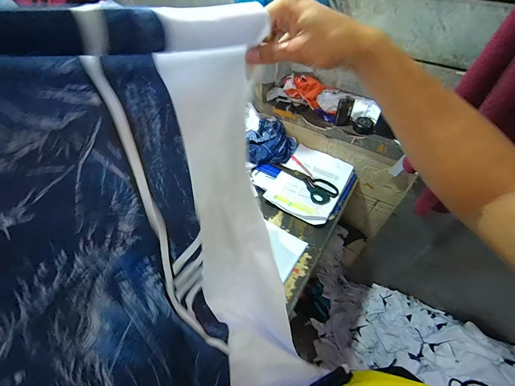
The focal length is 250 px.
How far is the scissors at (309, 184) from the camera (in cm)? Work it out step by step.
Edges: (270, 165), (338, 190)
True span across the line of sight ≈ 25.5 cm
Apparent span = sqrt((338 - 270)^2 + (190 - 165)^2) = 72 px
Distance from the camera = focal length * true span / apparent span = 250 * 25.5 / 72 = 88.5 cm
